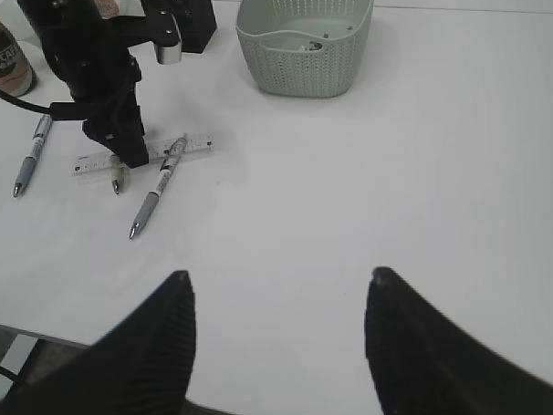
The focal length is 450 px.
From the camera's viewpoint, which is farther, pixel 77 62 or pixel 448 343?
pixel 77 62

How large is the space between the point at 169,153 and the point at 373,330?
43.8 centimetres

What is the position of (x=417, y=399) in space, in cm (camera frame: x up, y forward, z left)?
(-3.5, 8.4, -2.6)

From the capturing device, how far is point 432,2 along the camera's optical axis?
66.2 centimetres

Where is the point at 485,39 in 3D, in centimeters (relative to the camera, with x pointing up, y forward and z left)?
(22.6, 59.4, -28.1)

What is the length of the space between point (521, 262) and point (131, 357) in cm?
40.2

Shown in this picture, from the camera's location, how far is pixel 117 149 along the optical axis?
1.513 feet

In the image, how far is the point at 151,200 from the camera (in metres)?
0.475

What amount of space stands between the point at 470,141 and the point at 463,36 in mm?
201

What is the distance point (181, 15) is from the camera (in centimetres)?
60.2

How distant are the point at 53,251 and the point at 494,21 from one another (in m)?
0.628

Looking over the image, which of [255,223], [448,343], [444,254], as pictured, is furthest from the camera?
[255,223]

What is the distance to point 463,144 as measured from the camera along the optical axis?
0.488m

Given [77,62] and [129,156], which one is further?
[129,156]

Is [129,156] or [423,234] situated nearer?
[423,234]

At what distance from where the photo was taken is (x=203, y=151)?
520 mm

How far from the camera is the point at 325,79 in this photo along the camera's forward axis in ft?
1.726

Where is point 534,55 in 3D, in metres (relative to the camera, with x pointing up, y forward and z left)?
(0.195, 0.564, -0.329)

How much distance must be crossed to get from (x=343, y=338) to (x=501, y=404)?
32.4cm

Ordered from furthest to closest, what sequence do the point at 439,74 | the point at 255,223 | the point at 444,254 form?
1. the point at 439,74
2. the point at 255,223
3. the point at 444,254

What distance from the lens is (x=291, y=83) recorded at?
54.0cm

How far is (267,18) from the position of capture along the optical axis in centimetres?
62.2

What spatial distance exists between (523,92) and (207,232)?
40.3 centimetres
